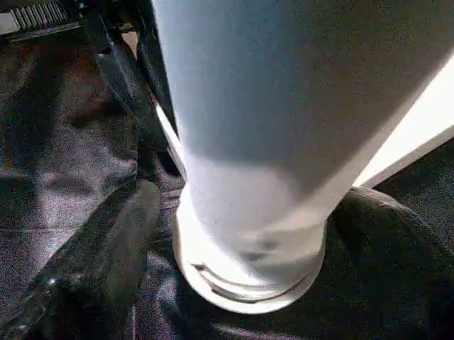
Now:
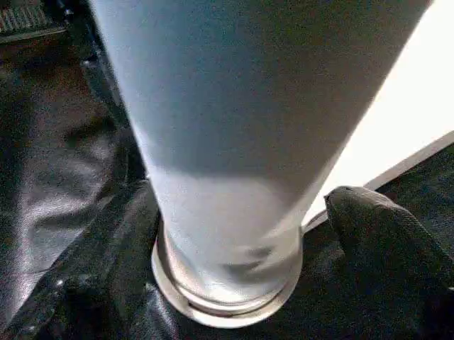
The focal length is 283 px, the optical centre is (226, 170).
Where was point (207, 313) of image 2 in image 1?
[217, 292]
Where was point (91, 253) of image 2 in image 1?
on the gripper
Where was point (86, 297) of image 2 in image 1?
on the gripper
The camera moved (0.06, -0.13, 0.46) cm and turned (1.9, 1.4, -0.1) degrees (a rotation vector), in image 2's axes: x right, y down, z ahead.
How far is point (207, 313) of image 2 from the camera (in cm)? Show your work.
Match in image 1: (217, 292)
Lens distortion: small
Corrected for the turn = (217, 292) rotated by (-1.9, -1.4, 0.1) degrees = (210, 303)
Shift in y = 303 - 313 = -10 px
Pixels from centre = 303 - 170 = 133 px
Depth = (focal length * move down - pixels from centre * move ahead) / shift = (283 * (-0.13) - 133 * 0.46) / (-10) = (-36.79 - 61.18) / (-10) = -97.97 / (-10) = 9.8 cm
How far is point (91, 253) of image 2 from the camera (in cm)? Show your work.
Match in image 1: it moves with the camera, so can't triangulate
Estimated depth ~ 6.1 cm
